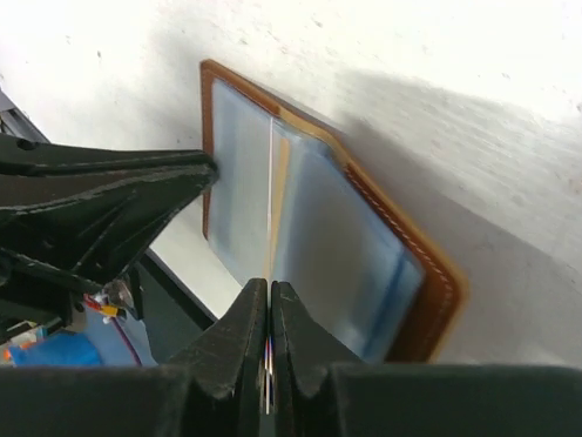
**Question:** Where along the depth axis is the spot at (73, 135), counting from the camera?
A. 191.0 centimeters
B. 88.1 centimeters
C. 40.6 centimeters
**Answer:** C. 40.6 centimeters

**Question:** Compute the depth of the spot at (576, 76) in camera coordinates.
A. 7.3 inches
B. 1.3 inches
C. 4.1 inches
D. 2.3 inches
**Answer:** C. 4.1 inches

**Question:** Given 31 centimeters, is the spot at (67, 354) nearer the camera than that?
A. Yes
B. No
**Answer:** B. No

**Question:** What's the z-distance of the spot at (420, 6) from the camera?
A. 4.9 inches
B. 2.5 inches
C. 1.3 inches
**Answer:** A. 4.9 inches

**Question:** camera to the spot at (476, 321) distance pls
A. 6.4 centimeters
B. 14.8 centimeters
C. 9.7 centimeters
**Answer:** B. 14.8 centimeters

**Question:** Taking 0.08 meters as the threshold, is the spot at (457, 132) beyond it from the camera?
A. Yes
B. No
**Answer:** A. Yes

